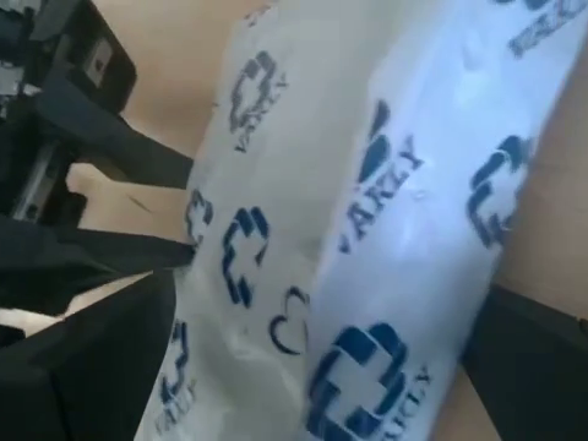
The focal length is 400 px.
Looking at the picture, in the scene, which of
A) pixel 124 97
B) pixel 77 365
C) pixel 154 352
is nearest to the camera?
pixel 77 365

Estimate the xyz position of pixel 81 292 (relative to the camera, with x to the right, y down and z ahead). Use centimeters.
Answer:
(-8.9, 3.0, 16.4)

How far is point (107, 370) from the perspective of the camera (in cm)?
6.3

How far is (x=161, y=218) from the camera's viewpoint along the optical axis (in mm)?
201

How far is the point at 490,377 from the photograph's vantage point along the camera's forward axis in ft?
0.294

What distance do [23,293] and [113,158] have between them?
65 mm

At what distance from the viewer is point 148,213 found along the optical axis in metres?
0.210

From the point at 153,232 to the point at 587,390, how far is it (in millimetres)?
184

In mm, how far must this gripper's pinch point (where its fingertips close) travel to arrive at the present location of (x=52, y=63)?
151

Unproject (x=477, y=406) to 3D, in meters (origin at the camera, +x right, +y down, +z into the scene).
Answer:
(0.045, 0.045, 0.099)

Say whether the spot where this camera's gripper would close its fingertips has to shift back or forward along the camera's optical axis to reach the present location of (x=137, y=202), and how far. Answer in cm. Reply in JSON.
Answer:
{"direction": "forward", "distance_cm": 10.9}

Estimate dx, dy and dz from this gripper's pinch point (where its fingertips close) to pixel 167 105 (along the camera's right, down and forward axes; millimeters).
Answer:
(-74, -80, 100)

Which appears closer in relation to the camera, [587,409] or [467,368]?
[587,409]

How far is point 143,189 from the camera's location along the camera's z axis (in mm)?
216

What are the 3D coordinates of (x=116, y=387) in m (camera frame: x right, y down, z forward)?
(-0.030, 0.028, 0.066)

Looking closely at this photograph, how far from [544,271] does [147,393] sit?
0.093 m

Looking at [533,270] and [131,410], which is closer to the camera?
[131,410]

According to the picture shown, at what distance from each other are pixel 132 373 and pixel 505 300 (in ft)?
0.253

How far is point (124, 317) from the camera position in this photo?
0.229 ft

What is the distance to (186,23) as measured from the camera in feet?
0.692

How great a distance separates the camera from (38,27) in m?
0.178

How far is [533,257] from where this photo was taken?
0.097 meters

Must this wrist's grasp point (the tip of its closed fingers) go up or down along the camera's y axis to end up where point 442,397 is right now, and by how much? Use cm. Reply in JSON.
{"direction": "down", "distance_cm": 2.4}

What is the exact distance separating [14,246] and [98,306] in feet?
0.321

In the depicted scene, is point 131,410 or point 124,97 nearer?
point 131,410

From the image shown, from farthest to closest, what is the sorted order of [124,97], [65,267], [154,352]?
[124,97]
[65,267]
[154,352]
